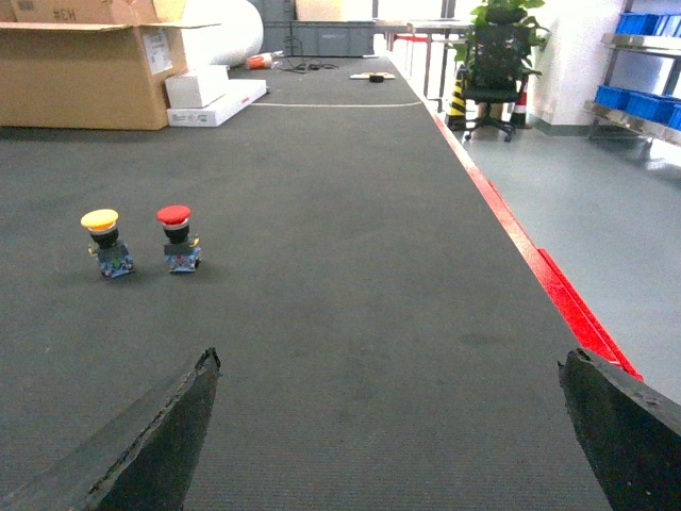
Depth estimate for pixel x=200, y=151, please.
=> About 98.0 centimeters from the camera.
In this picture, how far from the camera is pixel x=64, y=490?
=> 6.0 centimeters or so.
Depth reading at pixel x=342, y=248?
=> The depth is 59.5 centimeters.
Distance from camera to pixel x=112, y=32 minus distance to pixel x=480, y=309: what is it?
=> About 53.3 centimeters further away.
